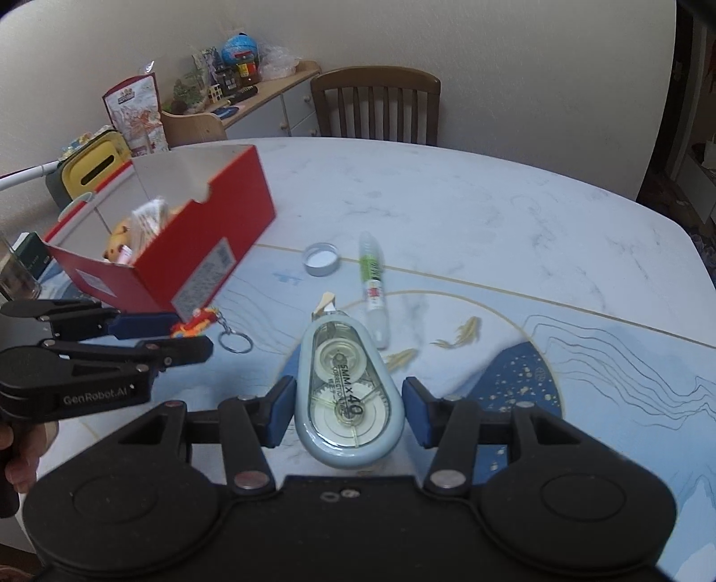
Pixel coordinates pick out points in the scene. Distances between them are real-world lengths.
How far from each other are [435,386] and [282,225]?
278 millimetres

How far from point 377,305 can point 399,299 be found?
33mm

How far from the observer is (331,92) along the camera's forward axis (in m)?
1.022

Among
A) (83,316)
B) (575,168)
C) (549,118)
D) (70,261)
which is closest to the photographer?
(83,316)

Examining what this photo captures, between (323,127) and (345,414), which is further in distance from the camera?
(323,127)

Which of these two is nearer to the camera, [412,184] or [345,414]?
[345,414]

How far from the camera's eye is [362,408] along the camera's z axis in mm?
131

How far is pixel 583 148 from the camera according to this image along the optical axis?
0.880 meters

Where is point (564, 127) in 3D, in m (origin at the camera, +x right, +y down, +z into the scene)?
(0.746, -0.623, 0.859)

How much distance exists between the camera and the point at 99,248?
0.418 metres

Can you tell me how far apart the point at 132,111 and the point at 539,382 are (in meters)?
0.910

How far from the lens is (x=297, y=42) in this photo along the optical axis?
933mm

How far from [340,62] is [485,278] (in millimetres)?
1082

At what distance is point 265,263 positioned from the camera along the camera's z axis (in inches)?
14.74

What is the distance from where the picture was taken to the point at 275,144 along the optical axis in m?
0.593

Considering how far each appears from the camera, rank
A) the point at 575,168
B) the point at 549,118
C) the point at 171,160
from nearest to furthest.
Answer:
the point at 171,160 → the point at 549,118 → the point at 575,168

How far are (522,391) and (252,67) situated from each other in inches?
48.57

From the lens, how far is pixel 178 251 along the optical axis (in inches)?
11.09

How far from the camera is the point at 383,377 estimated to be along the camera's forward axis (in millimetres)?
141

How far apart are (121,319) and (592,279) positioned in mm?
450

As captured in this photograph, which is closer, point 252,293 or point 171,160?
point 252,293

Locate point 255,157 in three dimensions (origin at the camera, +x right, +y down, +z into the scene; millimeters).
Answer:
(-111, -174, 353)

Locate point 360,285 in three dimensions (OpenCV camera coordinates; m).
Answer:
(0.010, -0.021, 0.336)
